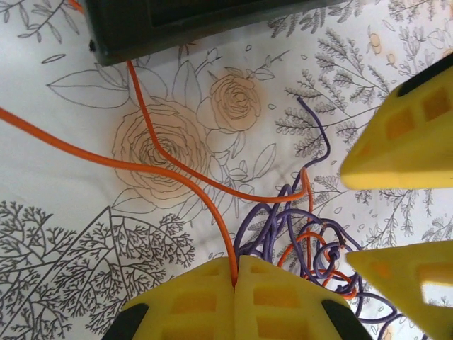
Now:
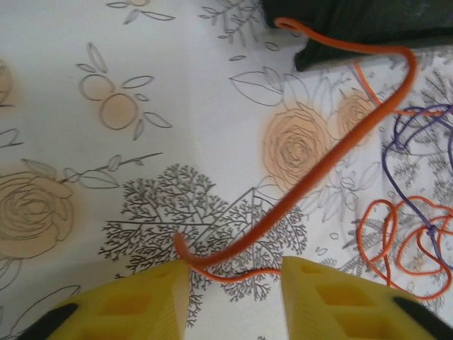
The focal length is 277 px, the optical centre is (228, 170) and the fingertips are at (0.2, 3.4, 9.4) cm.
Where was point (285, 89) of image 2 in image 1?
[131, 84]
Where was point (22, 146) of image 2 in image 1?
out of view
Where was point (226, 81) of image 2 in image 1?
[43, 90]
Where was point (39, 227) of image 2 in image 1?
out of view
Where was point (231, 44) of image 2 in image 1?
[39, 43]
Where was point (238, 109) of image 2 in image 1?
[68, 120]
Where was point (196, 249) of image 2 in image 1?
[41, 295]
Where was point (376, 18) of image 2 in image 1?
out of view
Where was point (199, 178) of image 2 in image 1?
[26, 212]
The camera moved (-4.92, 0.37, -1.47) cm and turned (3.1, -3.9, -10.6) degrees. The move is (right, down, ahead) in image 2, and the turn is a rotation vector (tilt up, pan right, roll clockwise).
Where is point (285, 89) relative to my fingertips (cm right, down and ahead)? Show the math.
Same point in image 1: (131, 84)
Lens distortion: small
Without the rotation = (131, 84) rotated by (-3.1, 3.9, 10.6) degrees = (168, 88)
Disparity in x = 168 - 285 = -117 px
Pixels from centre = 168 - 228 = -60 px
Depth = (focal length * move right - pixels from centre * move ahead) / disparity = (277 * (-4.92) - (-60) * (-1.47)) / (-117) = (-1362.84 - 88.2) / (-117) = -1451.04 / (-117) = 12.4 cm
Right of the camera = (x - centre x) * depth / focal length = (285 - 228) * 12.4 / 277 = 2.6 cm
Down from the camera = (y - centre y) * depth / focal length = (89 - 170) * 12.4 / 277 = -3.6 cm
From the fingertips = (right, down, depth) - fingertips = (2.6, -3.6, 12.4) - (0.2, 3.4, 9.4) = (2.4, -7.0, 3.0) cm
Between the fingers? no
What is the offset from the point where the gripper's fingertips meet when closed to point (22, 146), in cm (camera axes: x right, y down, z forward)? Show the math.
Same point in image 1: out of view, so can't triangulate
Depth by eye: about 8.2 cm
Right of the camera = (x - centre x) * depth / focal length = (22 - 228) * 8.2 / 277 = -6.1 cm
Down from the camera = (y - centre y) * depth / focal length = (146 - 170) * 8.2 / 277 = -0.7 cm
From the fingertips = (right, down, depth) - fingertips = (-6.1, -0.7, 8.2) - (0.2, 3.4, 9.4) = (-6.3, -4.1, -1.2) cm
Between the fingers? no
